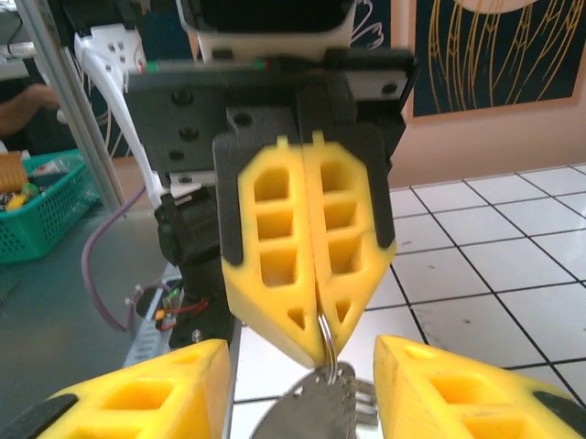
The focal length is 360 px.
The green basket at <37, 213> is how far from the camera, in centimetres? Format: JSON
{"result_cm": 58.9}
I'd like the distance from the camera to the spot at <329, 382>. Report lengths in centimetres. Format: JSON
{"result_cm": 10.0}
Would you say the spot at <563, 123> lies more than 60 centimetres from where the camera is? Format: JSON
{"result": true}
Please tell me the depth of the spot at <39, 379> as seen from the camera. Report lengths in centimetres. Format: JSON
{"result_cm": 39.5}
